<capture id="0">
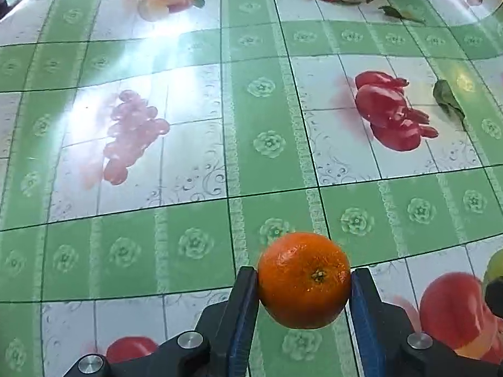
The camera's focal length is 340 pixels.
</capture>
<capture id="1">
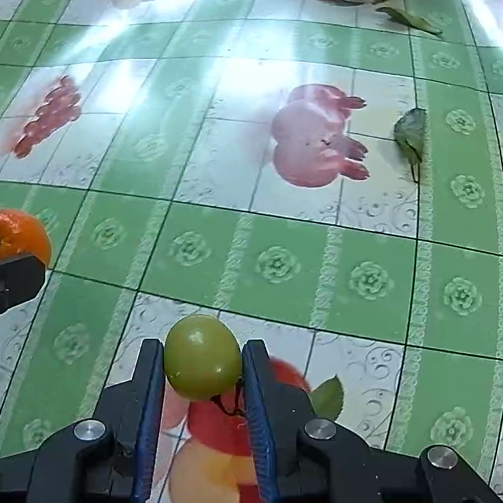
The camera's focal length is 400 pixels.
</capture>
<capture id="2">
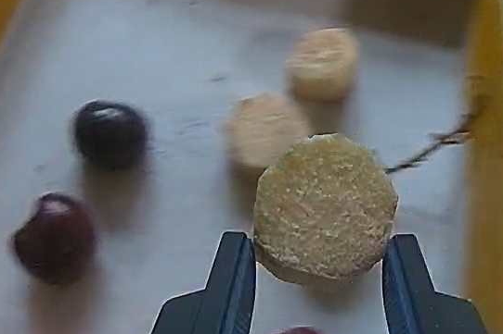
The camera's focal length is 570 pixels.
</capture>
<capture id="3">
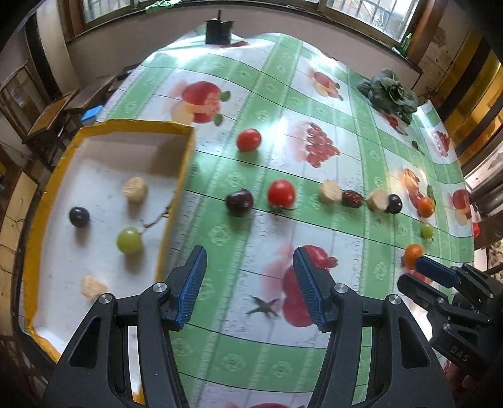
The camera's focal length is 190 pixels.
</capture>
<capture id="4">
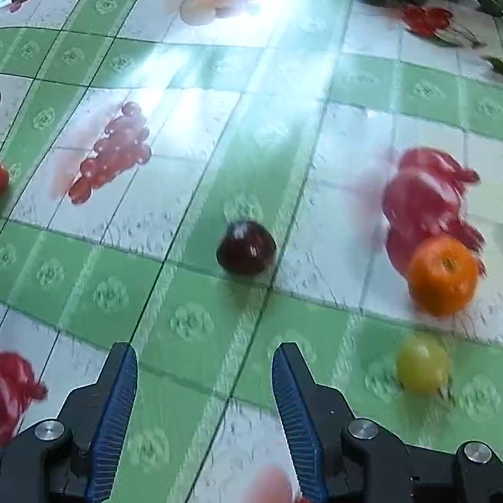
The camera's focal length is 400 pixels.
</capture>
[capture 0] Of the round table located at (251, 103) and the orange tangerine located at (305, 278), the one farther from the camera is the round table.
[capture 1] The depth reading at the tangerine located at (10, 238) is 14.9 cm.
